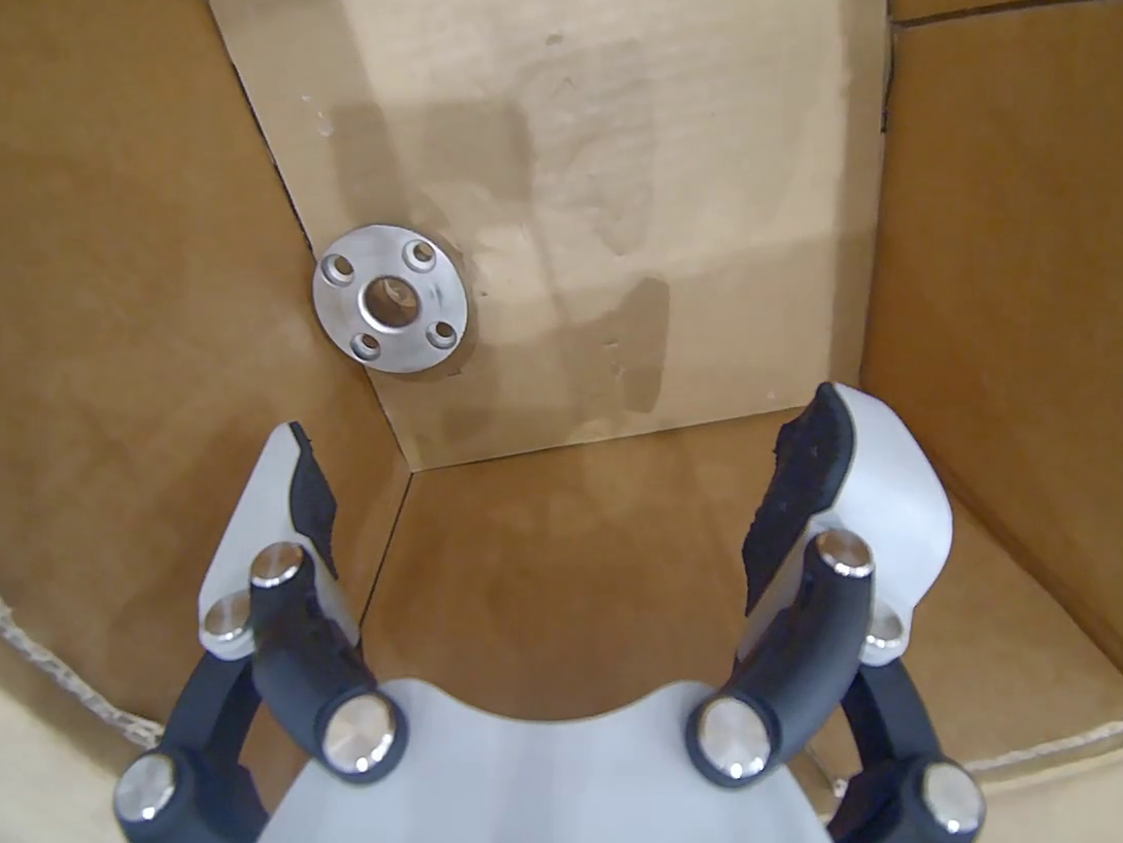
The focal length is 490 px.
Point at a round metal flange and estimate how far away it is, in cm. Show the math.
Location: (390, 297)
Endpoints: (355, 230), (425, 369)
Size in pixels = √((425 − 355)² + (369 − 230)²) = 156 px
Actual size ≈ 5.4 cm
Depth = focal length × actual size / size in pixels = 490 × 5.4 / 156 = 17.0 cm
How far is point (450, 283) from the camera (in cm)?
17.3
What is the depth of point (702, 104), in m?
0.166
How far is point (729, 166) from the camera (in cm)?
17.6
